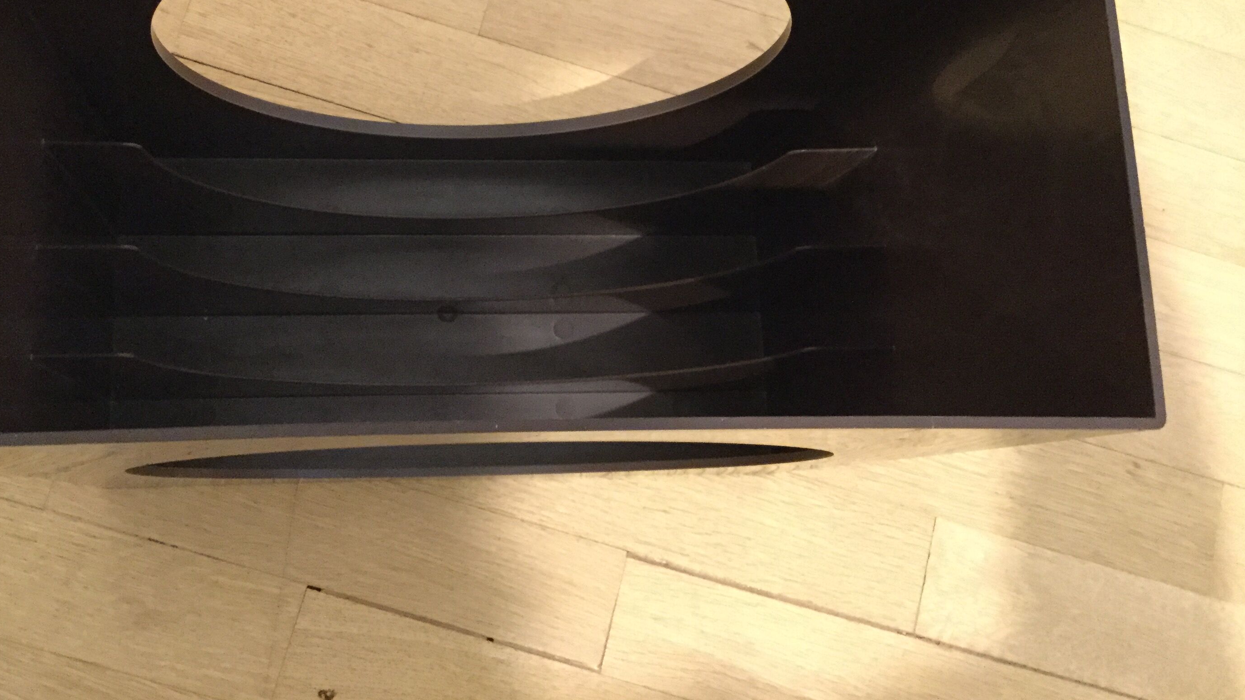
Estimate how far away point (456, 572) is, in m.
0.69
